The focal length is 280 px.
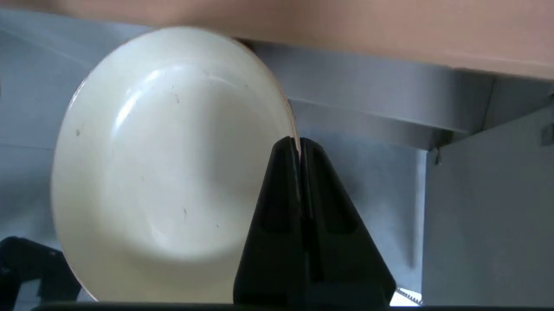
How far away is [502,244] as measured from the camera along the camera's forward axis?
344mm

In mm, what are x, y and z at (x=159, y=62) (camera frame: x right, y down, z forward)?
(-70, -55, 172)

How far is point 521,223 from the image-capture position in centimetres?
30.9

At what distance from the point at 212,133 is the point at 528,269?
1.131 ft

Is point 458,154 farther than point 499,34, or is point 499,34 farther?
point 458,154

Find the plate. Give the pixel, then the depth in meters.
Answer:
(164,164), 0.183 meters

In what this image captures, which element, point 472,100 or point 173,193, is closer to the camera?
point 173,193

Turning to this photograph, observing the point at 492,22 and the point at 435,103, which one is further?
the point at 435,103

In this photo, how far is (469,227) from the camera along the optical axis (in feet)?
1.46

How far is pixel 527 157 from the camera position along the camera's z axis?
0.32 metres

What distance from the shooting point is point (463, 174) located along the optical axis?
0.50 metres

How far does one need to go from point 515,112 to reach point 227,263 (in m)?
0.44

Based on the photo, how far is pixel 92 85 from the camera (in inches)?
6.85

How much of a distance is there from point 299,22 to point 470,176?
1.393 ft

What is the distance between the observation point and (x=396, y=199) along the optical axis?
869 millimetres

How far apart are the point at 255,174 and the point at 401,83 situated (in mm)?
439

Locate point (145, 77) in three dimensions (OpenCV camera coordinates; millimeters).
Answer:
(-82, -48, 178)

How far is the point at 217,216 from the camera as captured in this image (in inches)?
6.83
